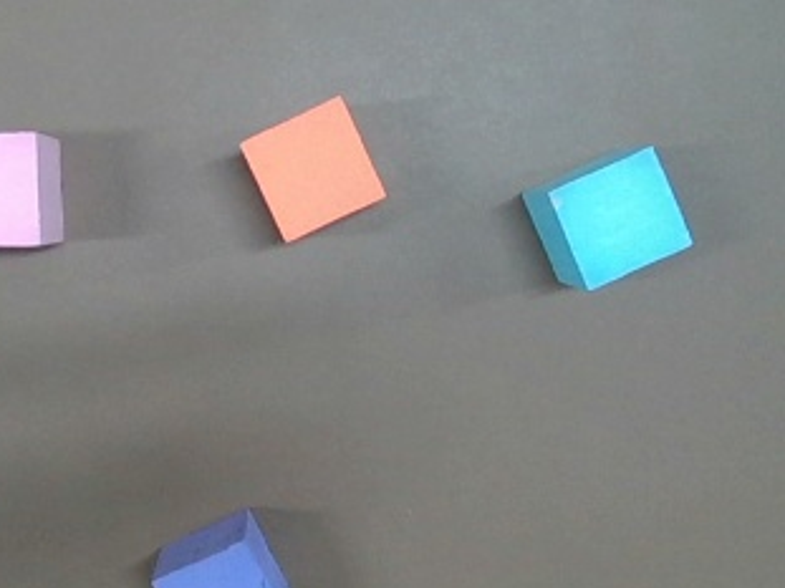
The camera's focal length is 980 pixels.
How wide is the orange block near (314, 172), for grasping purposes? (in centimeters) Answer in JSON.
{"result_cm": 5.9}
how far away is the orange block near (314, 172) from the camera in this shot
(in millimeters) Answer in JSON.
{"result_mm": 520}
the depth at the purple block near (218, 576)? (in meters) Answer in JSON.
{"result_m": 0.544}
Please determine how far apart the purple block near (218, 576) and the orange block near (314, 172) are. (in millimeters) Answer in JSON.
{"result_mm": 229}
